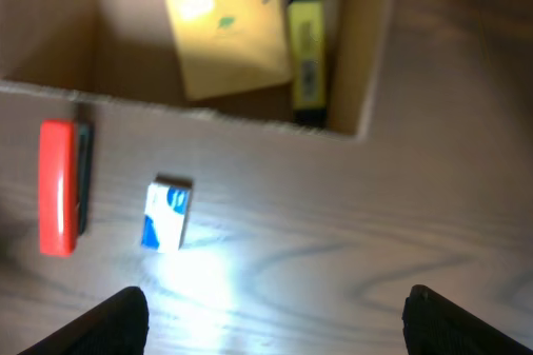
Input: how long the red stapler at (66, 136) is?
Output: Approximately 101mm.
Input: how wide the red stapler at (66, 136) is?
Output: Approximately 38mm.
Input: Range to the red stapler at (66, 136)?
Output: Approximately 230mm.
